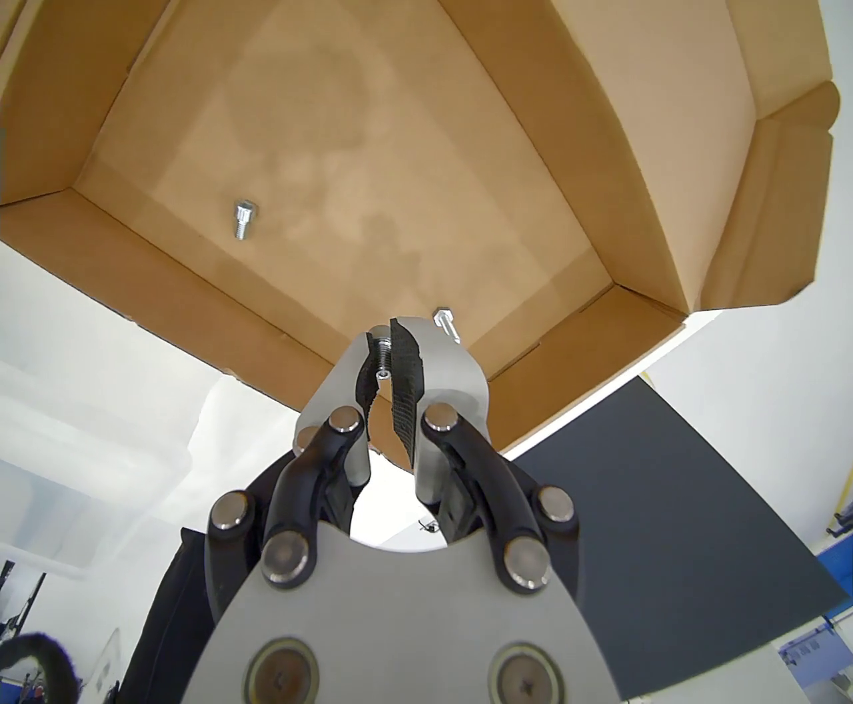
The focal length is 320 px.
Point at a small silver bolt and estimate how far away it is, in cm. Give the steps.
Position in the image: (244, 211)
Endpoints: (242, 239), (246, 200)
Size in the image = √((246 - 242)² + (239 - 200)²) = 39 px
Physical size ≈ 2.3 cm
Depth = focal length · physical size / size in the image = 320 · 2.3 / 39 = 18.9 cm
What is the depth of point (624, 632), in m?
0.563
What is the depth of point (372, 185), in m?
0.188
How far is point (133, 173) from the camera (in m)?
0.167
